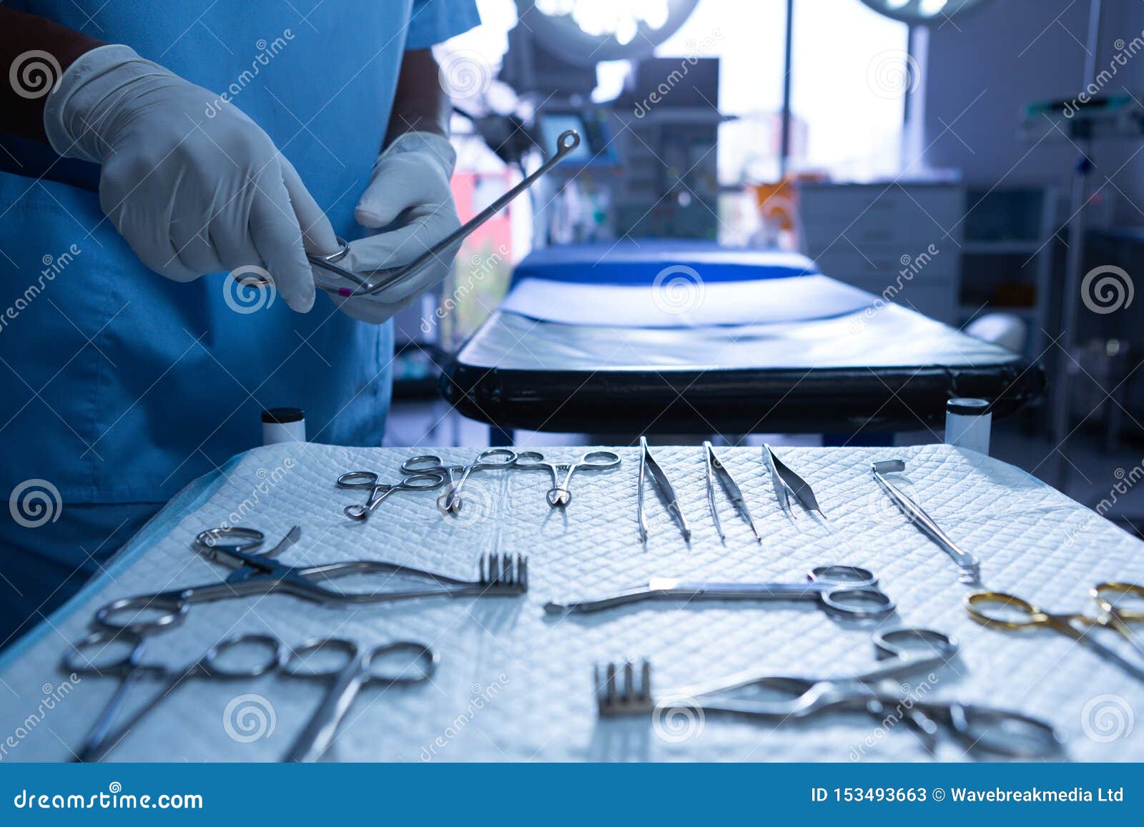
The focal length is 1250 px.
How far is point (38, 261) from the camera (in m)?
0.761
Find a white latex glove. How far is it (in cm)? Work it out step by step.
Location: (186, 174)
Edges: (64, 76), (314, 289)
Span in the image = √((314 − 64)² + (289 − 76)²) = 328 px
Actual span ≈ 19.0 cm
Depth = focal length × actual span / span in the image = 1250 × 19.0 / 328 = 72.4 cm
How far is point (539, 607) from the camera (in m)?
0.570
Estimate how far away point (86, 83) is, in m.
0.722
